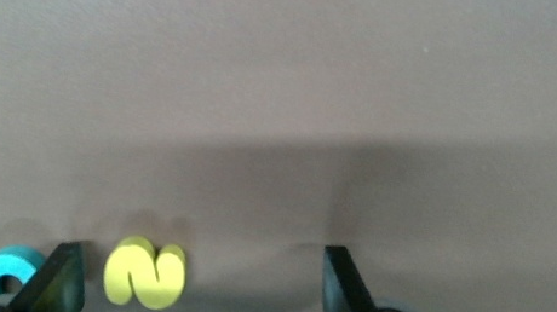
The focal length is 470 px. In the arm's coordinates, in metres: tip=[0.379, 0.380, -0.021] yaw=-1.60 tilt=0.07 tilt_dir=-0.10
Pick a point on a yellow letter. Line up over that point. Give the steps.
Yellow letter: at (131, 270)
Spot straight below the gripper: (207, 261)
Gap right in the image ~ -0.022 m
Gap up in the image ~ 0.005 m
Image right, in the arm's axes = (cos(yaw), sin(yaw)) = (cos(-1.60), sin(-1.60)) = (-0.029, -1.000)
Image up, in the arm's axes = (-sin(yaw), cos(yaw)) = (1.000, -0.029)
Move = gap right * image right + gap up * image up = -0.022 * (-0.029, -1.000) + 0.005 * (1.000, -0.029) = (0.006, 0.022) m
Goal = tip + move = (0.379, 0.380) + (0.006, 0.022) = (0.385, 0.402) m
Distance to move = sqrt(0.006**2 + 0.022**2) = 0.023 m
Already lined up (within 0.02 m)? 0.023 >= 0.02, so no
